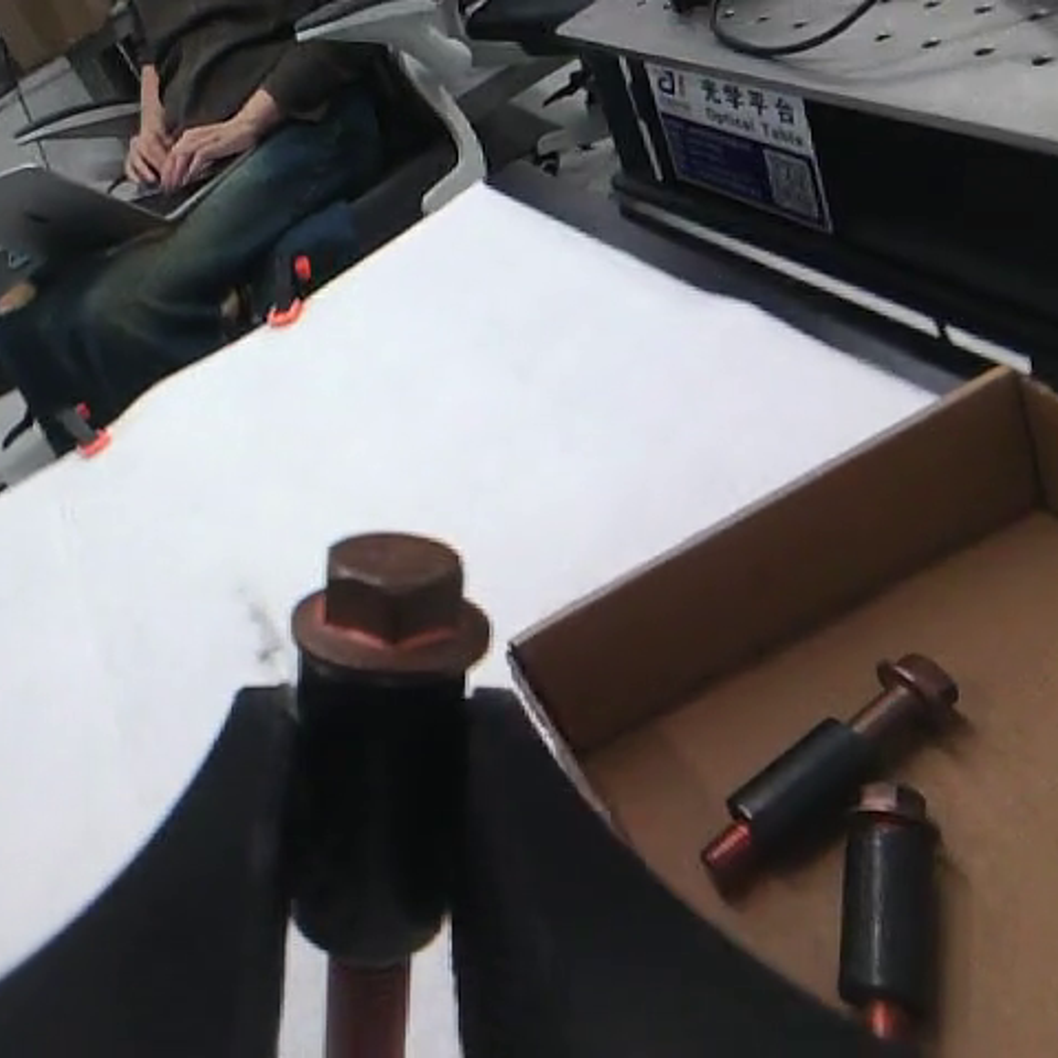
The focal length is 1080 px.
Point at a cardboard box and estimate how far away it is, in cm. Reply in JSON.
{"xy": [924, 541], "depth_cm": 30.2}
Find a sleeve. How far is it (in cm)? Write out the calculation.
Pixel: (311, 71)
Opposite edges: (297, 44), (336, 91)
Span in pixels = sqrt((336 - 297)^2 + (91 - 44)^2) = 61 px
Real span: about 8.6 cm
Depth = focal length * real span / span in pixels = 1080 * 8.6 / 61 = 152.3 cm
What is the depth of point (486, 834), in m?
0.088
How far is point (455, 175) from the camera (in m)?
1.634
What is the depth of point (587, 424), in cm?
42.6
